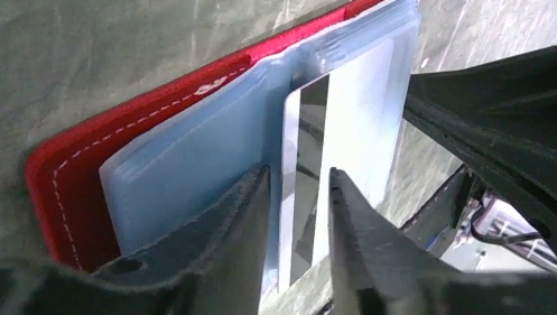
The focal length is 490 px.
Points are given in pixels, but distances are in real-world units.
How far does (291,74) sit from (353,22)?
32 millimetres

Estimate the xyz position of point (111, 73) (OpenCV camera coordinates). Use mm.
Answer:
(-33, -17, 99)

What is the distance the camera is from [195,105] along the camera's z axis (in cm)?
11.6

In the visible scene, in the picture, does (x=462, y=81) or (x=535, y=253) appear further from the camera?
(x=535, y=253)

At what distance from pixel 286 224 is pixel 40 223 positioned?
0.080 m

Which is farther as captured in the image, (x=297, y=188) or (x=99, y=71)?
(x=297, y=188)

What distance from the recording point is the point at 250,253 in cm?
12.3

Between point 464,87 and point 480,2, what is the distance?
0.104m

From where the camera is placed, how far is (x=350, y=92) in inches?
6.00

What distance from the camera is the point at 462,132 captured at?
0.594ft

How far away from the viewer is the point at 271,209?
15.6 centimetres

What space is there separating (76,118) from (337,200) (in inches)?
2.28

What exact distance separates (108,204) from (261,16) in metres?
0.060

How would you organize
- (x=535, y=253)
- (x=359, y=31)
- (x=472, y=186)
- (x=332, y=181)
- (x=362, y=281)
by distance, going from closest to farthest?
(x=362, y=281), (x=332, y=181), (x=359, y=31), (x=472, y=186), (x=535, y=253)

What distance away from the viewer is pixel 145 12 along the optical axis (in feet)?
0.321

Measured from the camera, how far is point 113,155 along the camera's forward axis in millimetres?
104

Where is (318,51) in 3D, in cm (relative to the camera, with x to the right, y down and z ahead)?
(1.2, -3.1, 13.9)

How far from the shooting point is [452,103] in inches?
7.43

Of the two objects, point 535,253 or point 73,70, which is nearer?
point 73,70

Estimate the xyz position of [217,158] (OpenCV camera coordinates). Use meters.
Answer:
(-0.015, 0.000, 0.125)

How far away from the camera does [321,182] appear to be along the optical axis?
0.165 meters

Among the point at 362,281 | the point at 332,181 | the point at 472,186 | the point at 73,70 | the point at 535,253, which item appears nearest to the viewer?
the point at 362,281

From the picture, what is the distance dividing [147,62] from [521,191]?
140 millimetres
